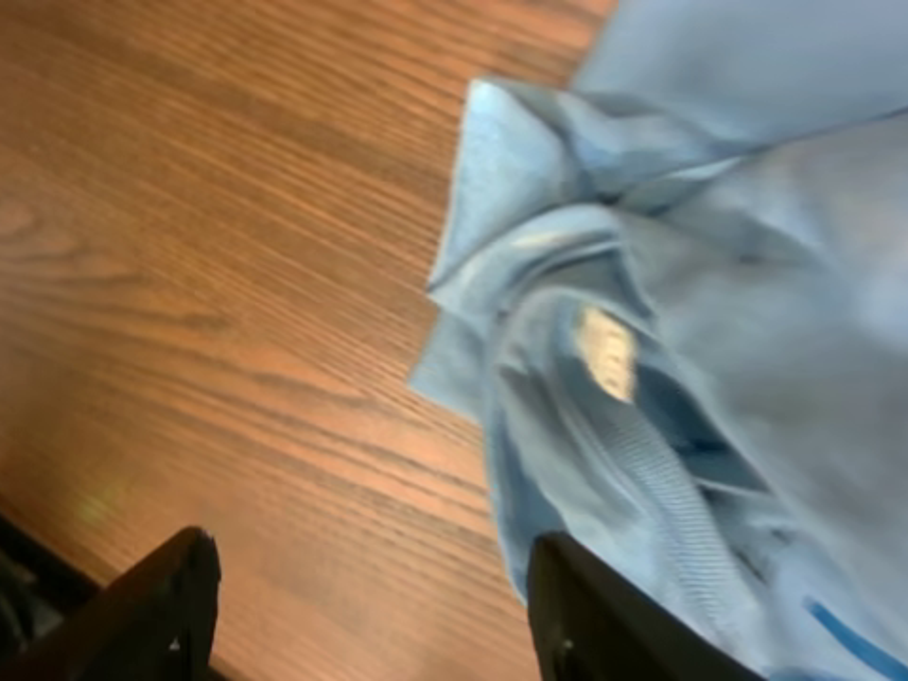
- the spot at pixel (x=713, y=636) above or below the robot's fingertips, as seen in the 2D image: below
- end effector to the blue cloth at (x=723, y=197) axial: 8 centimeters
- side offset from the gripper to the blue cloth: right: 9 centimeters
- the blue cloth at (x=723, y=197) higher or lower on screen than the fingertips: higher
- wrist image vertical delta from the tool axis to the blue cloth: up: 4 centimeters
